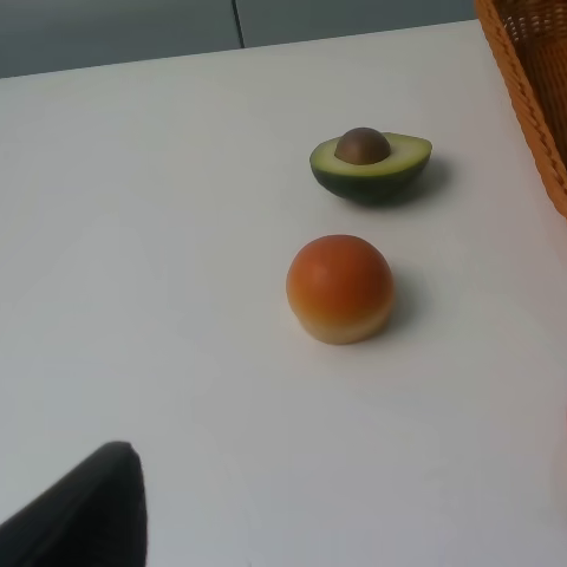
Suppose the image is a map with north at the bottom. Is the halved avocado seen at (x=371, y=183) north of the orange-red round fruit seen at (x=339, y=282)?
no

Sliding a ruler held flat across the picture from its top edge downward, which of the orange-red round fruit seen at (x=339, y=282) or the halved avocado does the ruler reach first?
the halved avocado

